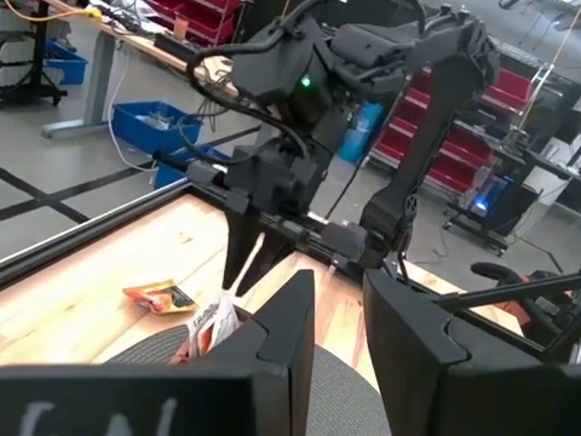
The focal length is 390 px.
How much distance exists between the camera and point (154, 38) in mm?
2198

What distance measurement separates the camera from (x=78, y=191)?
6.850 ft

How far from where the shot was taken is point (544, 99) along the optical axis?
3759mm

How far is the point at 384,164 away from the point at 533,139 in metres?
1.501

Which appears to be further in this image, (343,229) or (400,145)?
(400,145)

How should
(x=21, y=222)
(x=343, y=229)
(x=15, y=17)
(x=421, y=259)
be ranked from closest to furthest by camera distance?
(x=343, y=229), (x=21, y=222), (x=15, y=17), (x=421, y=259)

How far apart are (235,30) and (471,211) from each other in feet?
10.869

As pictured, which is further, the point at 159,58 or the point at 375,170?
the point at 375,170

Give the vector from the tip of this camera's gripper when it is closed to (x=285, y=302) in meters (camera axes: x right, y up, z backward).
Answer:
(-0.015, 0.002, 0.026)

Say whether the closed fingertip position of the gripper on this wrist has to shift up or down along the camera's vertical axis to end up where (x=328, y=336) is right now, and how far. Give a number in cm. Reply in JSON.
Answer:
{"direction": "down", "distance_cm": 14.8}

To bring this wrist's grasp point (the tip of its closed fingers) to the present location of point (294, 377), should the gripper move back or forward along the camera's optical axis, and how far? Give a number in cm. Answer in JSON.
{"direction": "back", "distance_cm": 4.3}

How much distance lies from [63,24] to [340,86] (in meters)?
3.173

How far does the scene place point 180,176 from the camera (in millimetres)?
2310

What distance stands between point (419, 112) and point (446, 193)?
934 mm

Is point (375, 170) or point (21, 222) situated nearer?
point (21, 222)

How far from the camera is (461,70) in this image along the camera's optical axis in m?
0.519

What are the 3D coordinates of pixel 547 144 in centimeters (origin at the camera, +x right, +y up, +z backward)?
(236.3, 67.3, -349.6)

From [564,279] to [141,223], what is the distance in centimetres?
67.6

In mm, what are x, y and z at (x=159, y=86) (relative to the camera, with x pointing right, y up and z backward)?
(-1273, 1274, -3847)

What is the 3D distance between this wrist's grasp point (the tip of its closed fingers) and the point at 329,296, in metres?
0.546

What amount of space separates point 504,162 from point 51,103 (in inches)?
149.63

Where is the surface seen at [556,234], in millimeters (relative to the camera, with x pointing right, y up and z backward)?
(3131, -193, -4471)

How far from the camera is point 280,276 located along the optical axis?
634 mm

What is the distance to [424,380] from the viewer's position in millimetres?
64

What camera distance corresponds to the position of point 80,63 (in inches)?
127.72

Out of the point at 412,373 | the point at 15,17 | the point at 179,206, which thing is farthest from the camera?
the point at 15,17

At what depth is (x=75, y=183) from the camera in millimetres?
2149
